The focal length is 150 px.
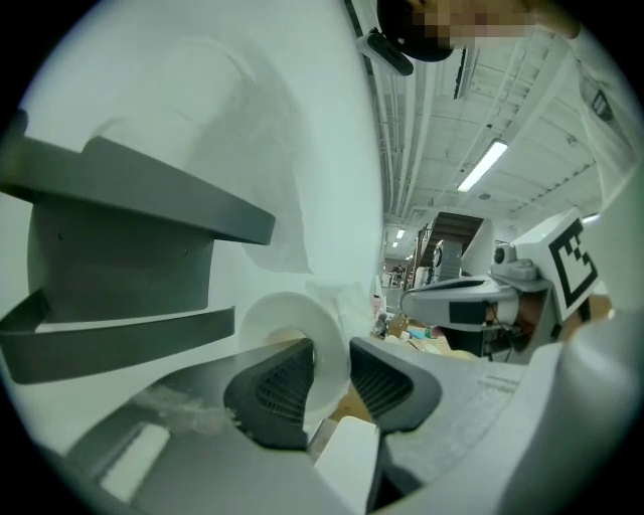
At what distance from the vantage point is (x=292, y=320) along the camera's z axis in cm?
10.2

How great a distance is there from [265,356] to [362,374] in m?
0.062

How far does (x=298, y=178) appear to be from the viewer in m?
0.262

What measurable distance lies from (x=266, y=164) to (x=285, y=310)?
7.31 inches

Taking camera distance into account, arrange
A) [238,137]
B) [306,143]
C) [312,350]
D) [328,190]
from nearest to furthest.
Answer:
[312,350]
[238,137]
[306,143]
[328,190]

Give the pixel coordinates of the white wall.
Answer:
(200, 121)

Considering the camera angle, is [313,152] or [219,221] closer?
[219,221]

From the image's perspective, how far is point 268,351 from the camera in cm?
7.5

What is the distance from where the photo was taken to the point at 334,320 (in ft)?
0.330

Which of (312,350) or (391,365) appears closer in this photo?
(391,365)

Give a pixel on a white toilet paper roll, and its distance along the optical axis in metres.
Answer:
[331,356], 0.096 metres

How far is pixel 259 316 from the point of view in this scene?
106mm

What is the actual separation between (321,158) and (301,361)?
1.315 ft

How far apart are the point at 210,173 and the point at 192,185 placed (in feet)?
0.328

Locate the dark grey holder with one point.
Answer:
(121, 251)

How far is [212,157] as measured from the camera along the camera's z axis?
11.4cm

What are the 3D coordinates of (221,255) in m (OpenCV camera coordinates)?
(-0.114, -0.004, 0.153)

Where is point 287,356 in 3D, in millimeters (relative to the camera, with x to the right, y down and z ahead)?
(-20, 53, 73)

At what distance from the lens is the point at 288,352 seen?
3.05 inches

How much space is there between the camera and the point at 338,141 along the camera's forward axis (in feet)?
1.393
